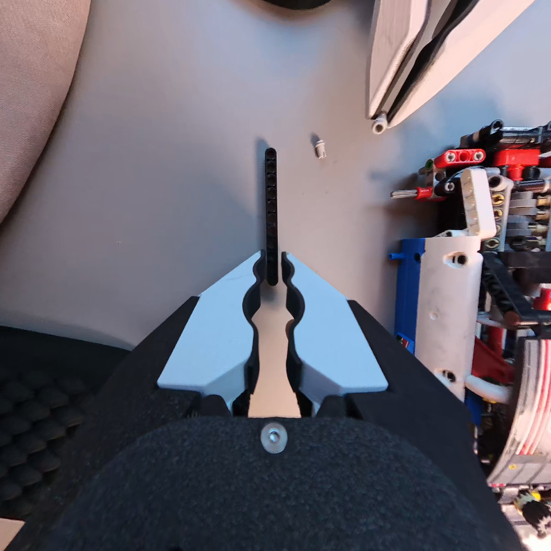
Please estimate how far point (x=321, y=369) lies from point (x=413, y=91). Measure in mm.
~109 mm
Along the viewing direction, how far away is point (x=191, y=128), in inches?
5.9 in or so.
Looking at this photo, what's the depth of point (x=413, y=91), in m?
0.089 m.
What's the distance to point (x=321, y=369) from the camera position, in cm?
Looks like 6.8 cm.
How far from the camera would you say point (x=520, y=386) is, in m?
I'd say 0.099 m.
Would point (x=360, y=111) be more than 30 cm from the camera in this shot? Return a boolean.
false
